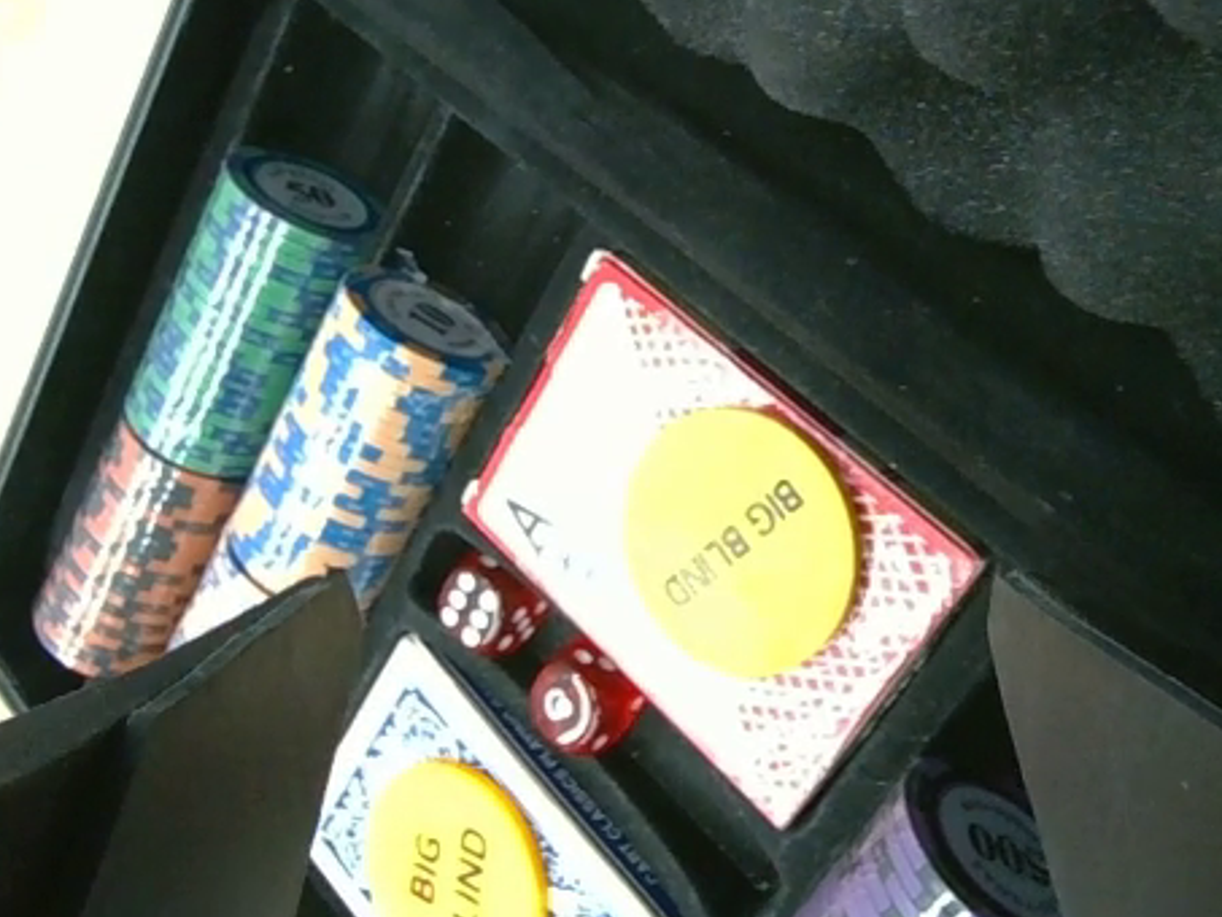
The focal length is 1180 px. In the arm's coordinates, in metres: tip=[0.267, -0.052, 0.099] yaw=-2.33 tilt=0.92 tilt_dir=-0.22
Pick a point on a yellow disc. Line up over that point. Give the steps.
Yellow disc: at (740, 516)
Spot straight below the gripper: (876, 525)
Offset right in the image ≈ -0.026 m
Offset up in the image ≈ 0.000 m
Image right, in the arm's axes = (cos(yaw), sin(yaw)) = (cos(-2.33), sin(-2.33)) = (-0.688, -0.725)
Image up, in the arm's axes = (-sin(yaw), cos(yaw)) = (0.725, -0.688)
Move = offset right · image right + offset up · image up = -0.026 · (-0.688, -0.725) + 0.000 · (0.725, -0.688) = (0.018, 0.019) m
Goal = tip + move = (0.267, -0.052) + (0.018, 0.019) = (0.285, -0.033) m
Distance to move = √(0.018² + 0.019²) = 0.026 m
Lined up to begin with (within 0.02 m)? 0.026 ≥ 0.02, so no
